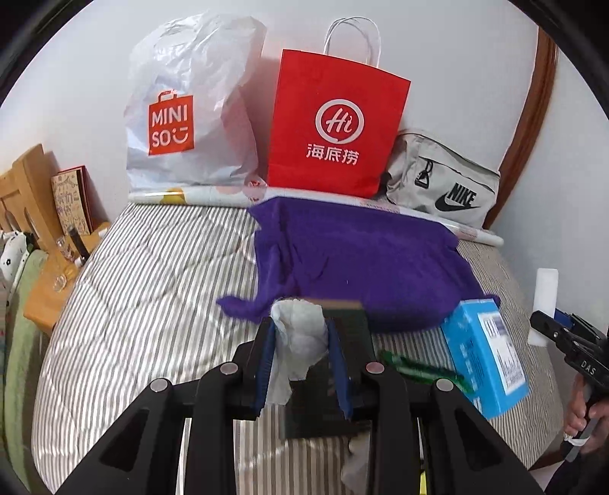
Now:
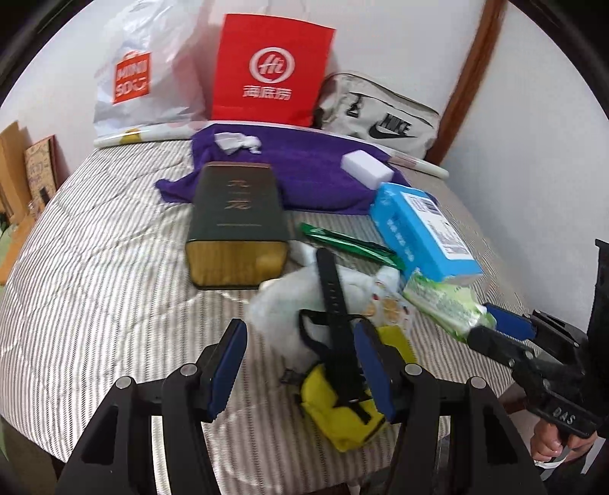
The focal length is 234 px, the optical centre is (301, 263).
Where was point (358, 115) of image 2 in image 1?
[427, 185]
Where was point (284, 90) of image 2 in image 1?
[351, 153]
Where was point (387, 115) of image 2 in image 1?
[456, 185]
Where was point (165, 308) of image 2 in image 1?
[252, 457]
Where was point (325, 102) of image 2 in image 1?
[392, 166]
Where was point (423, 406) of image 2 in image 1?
on the gripper
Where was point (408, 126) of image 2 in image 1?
[473, 196]
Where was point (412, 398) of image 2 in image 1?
on the gripper
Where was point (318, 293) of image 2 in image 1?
hidden
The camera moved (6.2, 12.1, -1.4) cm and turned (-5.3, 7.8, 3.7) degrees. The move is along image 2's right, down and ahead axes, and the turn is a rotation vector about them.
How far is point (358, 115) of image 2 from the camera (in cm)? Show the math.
In image 1: (427, 185)
Lens distortion: too large to triangulate
Depth ≈ 44.5 cm
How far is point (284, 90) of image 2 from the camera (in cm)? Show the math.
In image 1: (351, 153)
Lens distortion: too large to triangulate
Depth ≈ 39.4 cm
